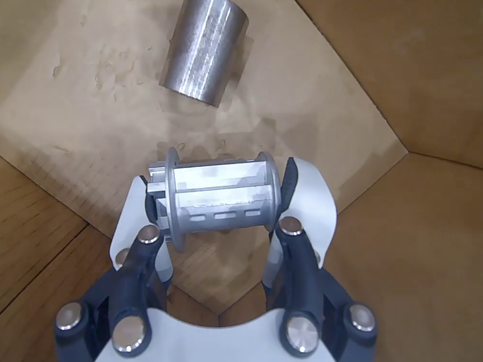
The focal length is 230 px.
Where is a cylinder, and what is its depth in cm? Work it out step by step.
Position in the image: (204, 49)
Opposite edges: (172, 34), (237, 58)
Apparent size = √((237 − 172)² + (58 − 34)²) = 69 px
Real size ≈ 3.9 cm
Distance = focal length × real size ÷ apparent size = 230 × 3.9 ÷ 69 = 13.0 cm
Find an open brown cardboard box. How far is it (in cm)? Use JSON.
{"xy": [455, 54], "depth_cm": 8.7}
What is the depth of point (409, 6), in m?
0.087
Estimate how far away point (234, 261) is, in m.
0.198
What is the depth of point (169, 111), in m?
0.162
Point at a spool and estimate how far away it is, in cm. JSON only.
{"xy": [214, 206], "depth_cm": 10.7}
